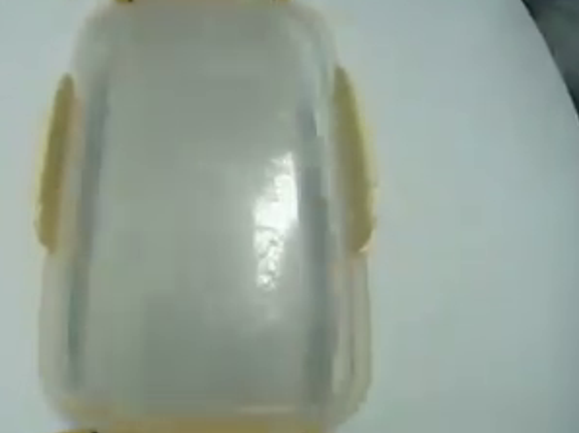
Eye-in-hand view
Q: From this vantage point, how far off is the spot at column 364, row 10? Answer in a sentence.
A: The spot at column 364, row 10 lies at roughly 0.238 meters from the camera.
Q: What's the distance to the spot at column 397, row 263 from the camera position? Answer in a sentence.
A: Seen from the camera, the spot at column 397, row 263 lies at a depth of 0.183 meters.
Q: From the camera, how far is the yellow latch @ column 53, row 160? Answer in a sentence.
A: Measured from the camera, the yellow latch @ column 53, row 160 is 0.140 meters away.
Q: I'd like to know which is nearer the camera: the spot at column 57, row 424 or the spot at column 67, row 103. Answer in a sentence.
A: From the camera's viewpoint, the closer of the spot at column 57, row 424 and the spot at column 67, row 103 is the spot at column 57, row 424.
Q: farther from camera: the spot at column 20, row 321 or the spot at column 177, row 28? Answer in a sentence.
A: Of the spot at column 20, row 321 and the spot at column 177, row 28, the camera is farther from the spot at column 177, row 28.
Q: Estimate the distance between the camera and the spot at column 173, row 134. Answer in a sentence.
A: From where the picture was taken, the spot at column 173, row 134 is about 0.149 meters away.
